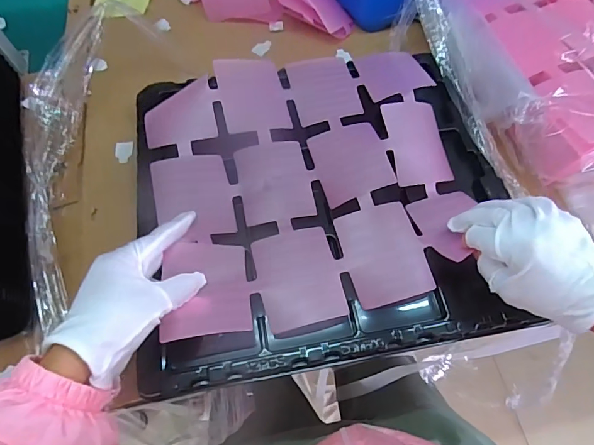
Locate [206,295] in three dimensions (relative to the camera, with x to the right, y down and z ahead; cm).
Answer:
(-7.7, 6.3, 35.4)

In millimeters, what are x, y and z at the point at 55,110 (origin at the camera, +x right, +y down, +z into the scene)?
(-258, -120, 451)

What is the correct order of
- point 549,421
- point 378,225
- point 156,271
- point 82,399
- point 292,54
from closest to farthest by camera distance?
point 82,399 → point 156,271 → point 378,225 → point 292,54 → point 549,421

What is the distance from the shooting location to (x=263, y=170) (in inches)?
16.80

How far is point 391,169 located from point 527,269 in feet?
0.515

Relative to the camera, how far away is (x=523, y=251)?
289 mm

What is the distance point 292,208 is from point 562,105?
27.7cm

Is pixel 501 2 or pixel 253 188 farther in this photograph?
pixel 501 2

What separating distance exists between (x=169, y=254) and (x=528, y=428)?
118.6cm

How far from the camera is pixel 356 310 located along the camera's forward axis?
36.5 cm

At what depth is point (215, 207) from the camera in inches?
15.83

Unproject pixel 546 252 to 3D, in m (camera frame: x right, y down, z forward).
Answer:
(0.179, 0.022, 0.285)

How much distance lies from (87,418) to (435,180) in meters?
0.358

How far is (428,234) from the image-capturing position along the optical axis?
0.381m

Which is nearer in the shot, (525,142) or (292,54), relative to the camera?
(525,142)

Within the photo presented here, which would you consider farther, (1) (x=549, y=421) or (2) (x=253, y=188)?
(1) (x=549, y=421)

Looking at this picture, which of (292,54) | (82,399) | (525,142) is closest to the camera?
(82,399)

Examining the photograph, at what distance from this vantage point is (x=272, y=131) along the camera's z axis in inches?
17.26

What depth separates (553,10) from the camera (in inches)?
18.26

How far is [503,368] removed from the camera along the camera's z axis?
1025 mm

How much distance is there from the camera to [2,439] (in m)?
0.231

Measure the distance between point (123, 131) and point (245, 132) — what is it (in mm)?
148

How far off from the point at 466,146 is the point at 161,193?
0.322m
